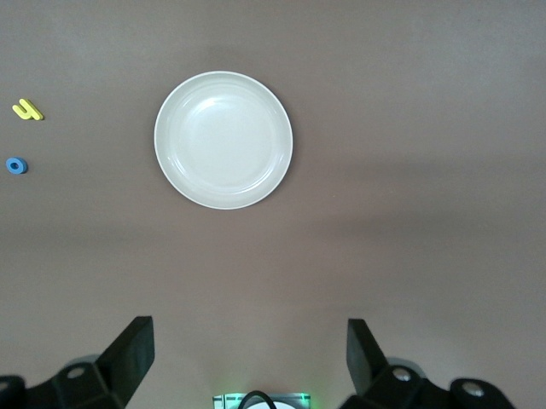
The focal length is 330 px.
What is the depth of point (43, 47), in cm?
45.1
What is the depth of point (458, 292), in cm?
59.8
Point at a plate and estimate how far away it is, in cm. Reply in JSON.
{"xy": [223, 140], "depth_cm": 49.3}
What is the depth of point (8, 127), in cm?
48.4
